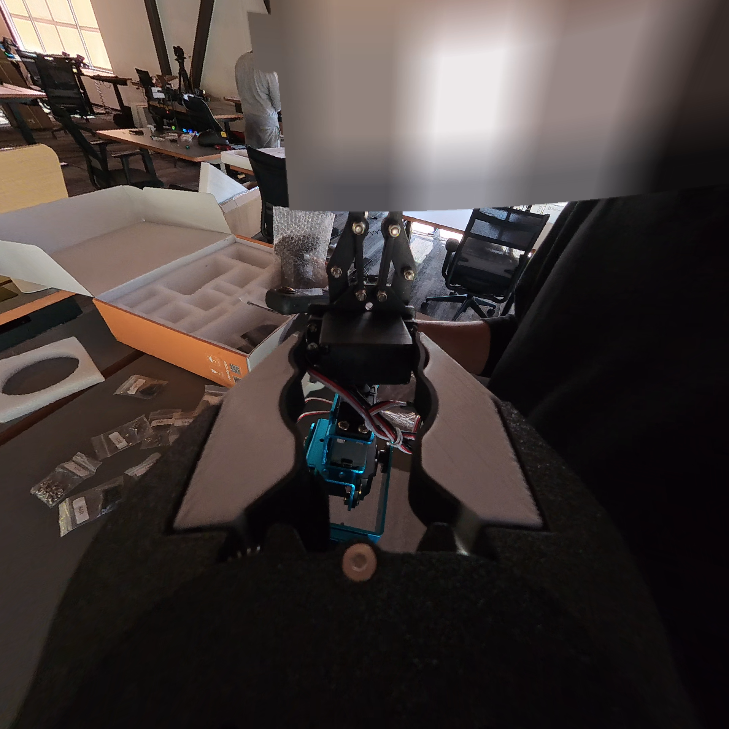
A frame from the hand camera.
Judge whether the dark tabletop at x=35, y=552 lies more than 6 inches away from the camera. Yes
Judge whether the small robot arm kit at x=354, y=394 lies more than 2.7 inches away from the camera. Yes
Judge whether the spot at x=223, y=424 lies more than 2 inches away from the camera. Yes
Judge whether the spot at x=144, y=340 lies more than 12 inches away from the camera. Yes
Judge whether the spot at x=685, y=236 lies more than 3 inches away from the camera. Yes
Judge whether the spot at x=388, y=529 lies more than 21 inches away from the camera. No
